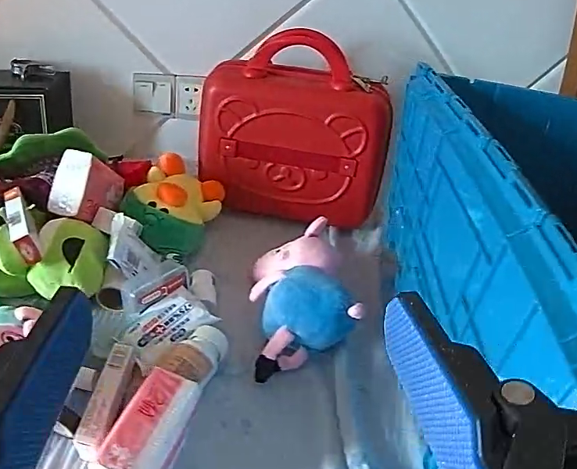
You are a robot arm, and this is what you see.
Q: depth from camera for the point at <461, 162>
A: The camera is 15.1 inches from the point at <461, 162>.
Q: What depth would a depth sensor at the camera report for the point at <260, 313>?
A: The point at <260, 313> sits about 23.9 inches away.
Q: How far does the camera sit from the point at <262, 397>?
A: The point at <262, 397> sits about 19.7 inches away.
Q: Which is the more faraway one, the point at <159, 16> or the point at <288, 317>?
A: Looks like the point at <159, 16>.
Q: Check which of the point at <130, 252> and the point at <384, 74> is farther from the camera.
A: I think the point at <384, 74>.
